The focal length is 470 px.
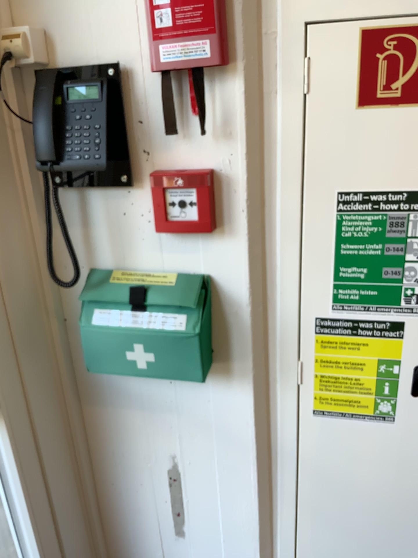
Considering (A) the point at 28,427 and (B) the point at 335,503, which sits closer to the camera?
(A) the point at 28,427

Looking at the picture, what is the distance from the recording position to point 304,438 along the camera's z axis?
49.4 inches

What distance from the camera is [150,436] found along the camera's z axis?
52.3 inches

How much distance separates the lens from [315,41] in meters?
0.92

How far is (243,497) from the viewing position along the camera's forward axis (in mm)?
1333

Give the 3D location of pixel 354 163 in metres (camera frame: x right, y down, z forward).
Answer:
(0.31, -0.23, 0.98)

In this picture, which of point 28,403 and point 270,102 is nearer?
point 270,102

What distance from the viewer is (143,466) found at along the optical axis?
1379 millimetres

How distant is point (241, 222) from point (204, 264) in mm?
137

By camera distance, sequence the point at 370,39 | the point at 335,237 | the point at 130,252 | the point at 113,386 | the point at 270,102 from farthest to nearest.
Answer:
1. the point at 113,386
2. the point at 130,252
3. the point at 335,237
4. the point at 270,102
5. the point at 370,39

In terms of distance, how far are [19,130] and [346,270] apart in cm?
79

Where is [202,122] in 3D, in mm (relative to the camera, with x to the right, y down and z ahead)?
(-12, -314, 983)

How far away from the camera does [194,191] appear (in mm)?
1004

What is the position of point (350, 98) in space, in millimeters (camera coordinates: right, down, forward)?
(283, -347, 939)

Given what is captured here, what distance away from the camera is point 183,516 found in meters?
1.42

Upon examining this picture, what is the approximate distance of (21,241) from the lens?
3.62 ft

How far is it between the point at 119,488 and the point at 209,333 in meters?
0.63

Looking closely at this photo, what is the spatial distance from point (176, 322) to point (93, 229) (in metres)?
0.31

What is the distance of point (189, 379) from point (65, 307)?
38 cm

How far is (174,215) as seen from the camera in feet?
3.41

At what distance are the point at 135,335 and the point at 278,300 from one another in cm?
35

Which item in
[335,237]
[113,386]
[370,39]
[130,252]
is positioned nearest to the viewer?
[370,39]
